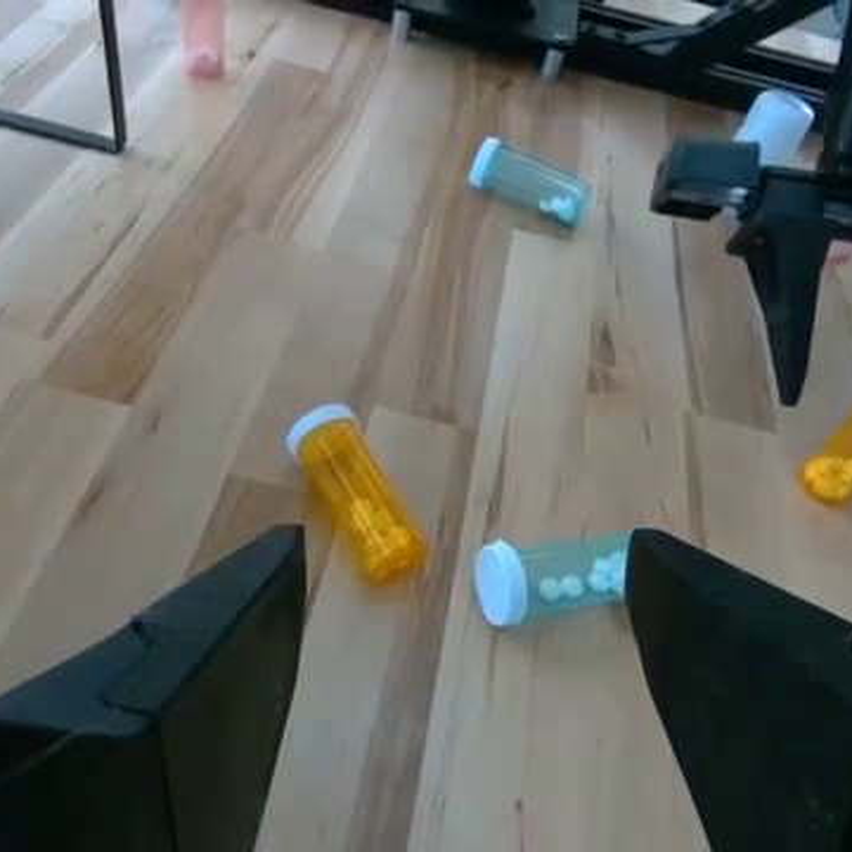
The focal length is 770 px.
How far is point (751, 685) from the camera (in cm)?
7.7
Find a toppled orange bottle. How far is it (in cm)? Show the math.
Location: (356, 491)
Endpoints: (309, 412), (403, 571)
Apparent size = √((403 - 309)² + (571 - 412)²) = 185 px
Physical size ≈ 6.5 cm
Distance = focal length × physical size / apparent size = 770 × 6.5 / 185 = 27.1 cm
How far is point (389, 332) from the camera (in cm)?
34.4
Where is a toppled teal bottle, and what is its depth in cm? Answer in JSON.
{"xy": [552, 576], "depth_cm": 25.8}
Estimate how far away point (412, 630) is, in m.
0.260
